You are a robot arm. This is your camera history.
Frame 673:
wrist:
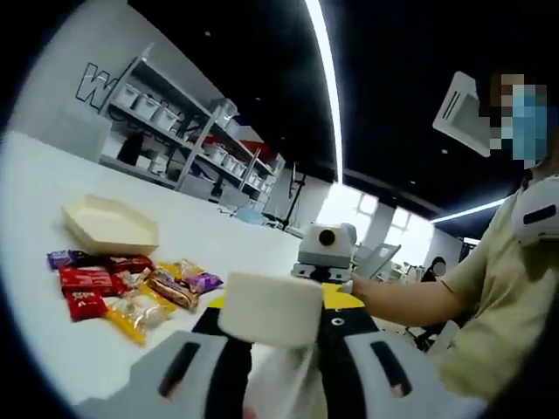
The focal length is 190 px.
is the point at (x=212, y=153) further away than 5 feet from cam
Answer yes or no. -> yes
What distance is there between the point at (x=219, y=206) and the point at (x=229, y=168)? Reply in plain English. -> 5.7 feet
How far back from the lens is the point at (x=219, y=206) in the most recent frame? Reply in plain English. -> Looks like 5.1 feet.
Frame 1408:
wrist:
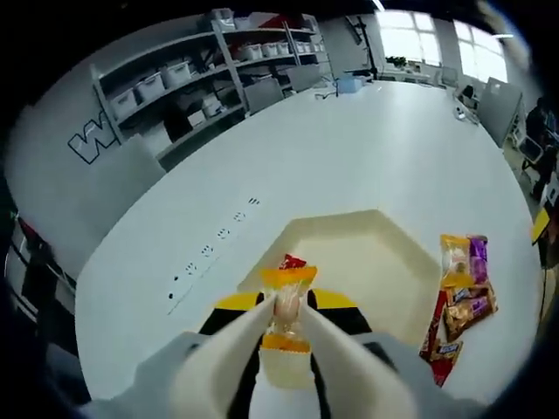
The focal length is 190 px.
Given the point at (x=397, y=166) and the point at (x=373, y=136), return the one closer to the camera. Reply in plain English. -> The point at (x=397, y=166) is nearer.
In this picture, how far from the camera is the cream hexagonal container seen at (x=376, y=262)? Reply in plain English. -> That's 0.6 feet.
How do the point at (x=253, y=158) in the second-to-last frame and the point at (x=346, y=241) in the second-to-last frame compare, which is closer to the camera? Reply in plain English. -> Going with the point at (x=346, y=241) in the second-to-last frame.
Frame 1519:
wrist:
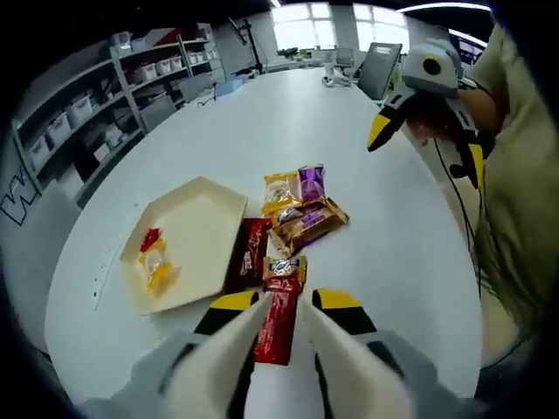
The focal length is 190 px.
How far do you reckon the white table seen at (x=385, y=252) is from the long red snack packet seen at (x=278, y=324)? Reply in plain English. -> Around 0.4 feet.
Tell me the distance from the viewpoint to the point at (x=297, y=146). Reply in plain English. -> 1.1 feet.
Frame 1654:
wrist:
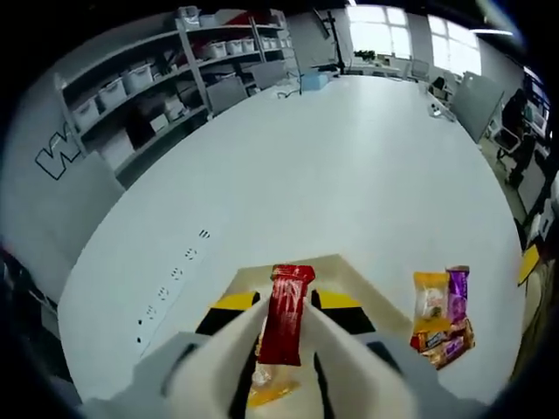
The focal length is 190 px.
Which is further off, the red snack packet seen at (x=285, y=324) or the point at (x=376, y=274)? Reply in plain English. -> The point at (x=376, y=274) lies farther out.
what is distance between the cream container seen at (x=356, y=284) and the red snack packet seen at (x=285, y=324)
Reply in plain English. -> Roughly 0.3 feet.
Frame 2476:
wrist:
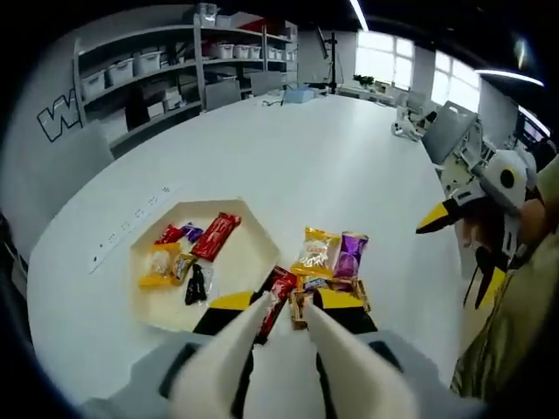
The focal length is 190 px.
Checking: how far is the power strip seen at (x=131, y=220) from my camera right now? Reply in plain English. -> Roughly 0.9 feet.
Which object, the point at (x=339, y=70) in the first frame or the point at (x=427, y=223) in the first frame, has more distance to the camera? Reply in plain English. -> Farther: the point at (x=427, y=223) in the first frame
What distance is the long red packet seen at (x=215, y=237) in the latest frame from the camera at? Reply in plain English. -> It's roughly 0.8 feet from the lens.
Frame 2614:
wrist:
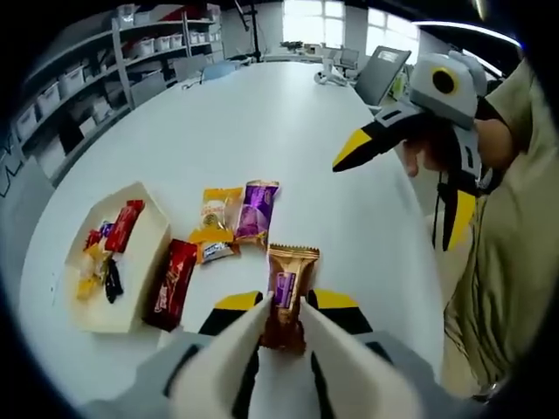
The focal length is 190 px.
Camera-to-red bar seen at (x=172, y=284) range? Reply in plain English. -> It's about 0.4 feet away.
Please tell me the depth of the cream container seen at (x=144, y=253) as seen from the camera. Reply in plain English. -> I'd say 0.5 feet.
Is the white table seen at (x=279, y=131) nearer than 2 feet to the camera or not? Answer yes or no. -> yes
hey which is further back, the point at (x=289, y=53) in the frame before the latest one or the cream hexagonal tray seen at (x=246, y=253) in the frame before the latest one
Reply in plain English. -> That would be the point at (x=289, y=53) in the frame before the latest one.
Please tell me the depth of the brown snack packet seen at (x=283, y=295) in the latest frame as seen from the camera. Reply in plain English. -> 0.4 feet.
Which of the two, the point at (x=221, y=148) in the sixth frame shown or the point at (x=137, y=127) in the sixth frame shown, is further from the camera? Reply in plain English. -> The more distant is the point at (x=137, y=127) in the sixth frame shown.
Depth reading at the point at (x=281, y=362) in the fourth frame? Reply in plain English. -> About 0.3 feet from the camera.
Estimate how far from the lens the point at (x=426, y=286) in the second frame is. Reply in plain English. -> The camera is 0.4 feet from the point at (x=426, y=286) in the second frame.
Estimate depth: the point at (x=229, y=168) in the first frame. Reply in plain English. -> Close to 10.2 feet.
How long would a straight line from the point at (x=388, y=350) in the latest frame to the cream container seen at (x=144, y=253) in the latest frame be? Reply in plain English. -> Straight line: 0.7 feet.
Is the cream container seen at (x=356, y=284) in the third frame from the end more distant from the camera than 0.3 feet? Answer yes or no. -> yes
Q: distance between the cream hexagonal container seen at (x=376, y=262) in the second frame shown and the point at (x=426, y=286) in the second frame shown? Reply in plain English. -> About 0.2 feet apart.
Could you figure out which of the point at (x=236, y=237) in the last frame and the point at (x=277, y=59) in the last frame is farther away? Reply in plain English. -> It would be the point at (x=277, y=59) in the last frame.
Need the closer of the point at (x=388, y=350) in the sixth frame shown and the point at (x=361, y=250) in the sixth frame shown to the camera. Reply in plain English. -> The point at (x=388, y=350) in the sixth frame shown, by the look of it.
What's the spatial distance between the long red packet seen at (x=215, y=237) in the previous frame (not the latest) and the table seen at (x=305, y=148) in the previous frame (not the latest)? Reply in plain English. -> 1.1 feet
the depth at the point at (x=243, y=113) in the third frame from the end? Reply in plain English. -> Looks like 2.5 feet.
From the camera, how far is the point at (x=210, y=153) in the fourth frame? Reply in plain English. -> Maybe 1.7 feet.
